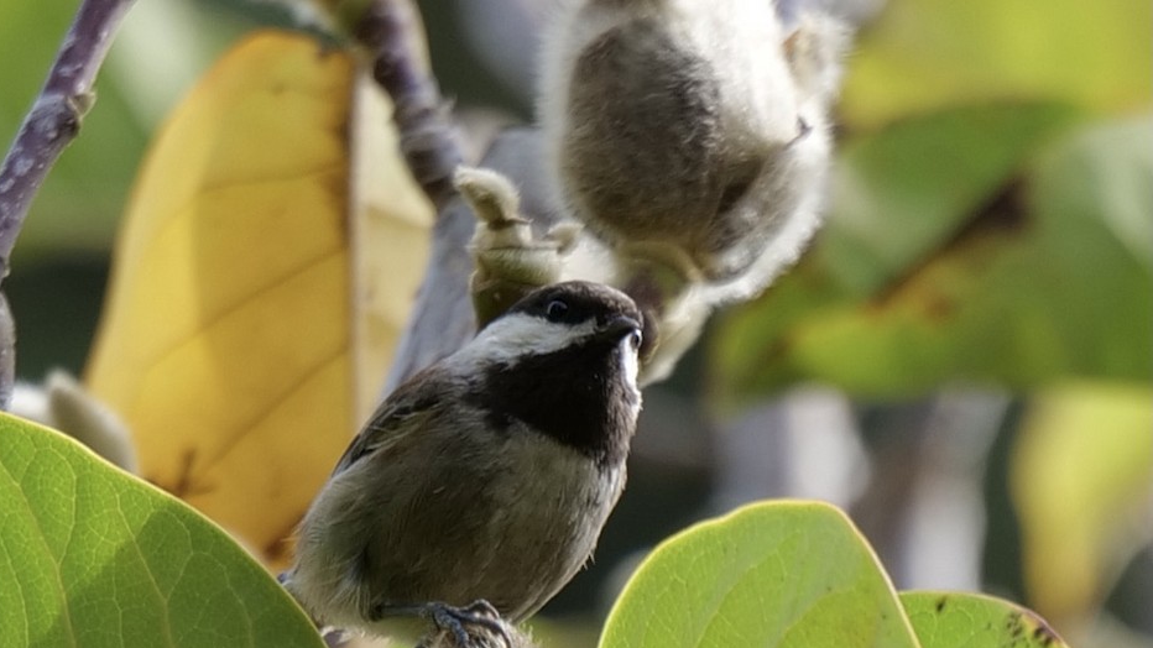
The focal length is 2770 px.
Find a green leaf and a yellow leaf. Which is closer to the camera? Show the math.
Green leaf: at (74, 615), depth: about 33.4 cm
Yellow leaf: at (260, 282), depth: about 50.0 cm
Comparison: 33.4 < 50.0
Closer to the camera: green leaf
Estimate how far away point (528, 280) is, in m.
0.39
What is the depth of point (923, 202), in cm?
57.2
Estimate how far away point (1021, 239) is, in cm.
57.3
